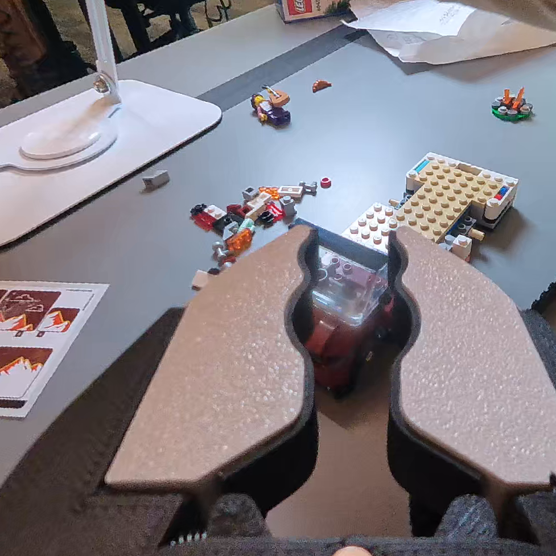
I need to know which of point column 94, row 153 and the brick vehicle near column 350, row 288 is farther from the camera. Return JSON.
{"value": "point column 94, row 153"}

which is nearer, point column 350, row 499 or point column 411, row 303
Return JSON.
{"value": "point column 411, row 303"}

Compute the depth of point column 203, row 479 in camera coordinates. Answer in cm. Return JSON.
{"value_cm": 6.7}

Give me the range from the camera to point column 272, row 505. Answer in cm. Return JSON.
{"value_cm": 7.7}

is point column 34, row 310 closer than 20 centimeters to the camera
Return JSON.
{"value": false}

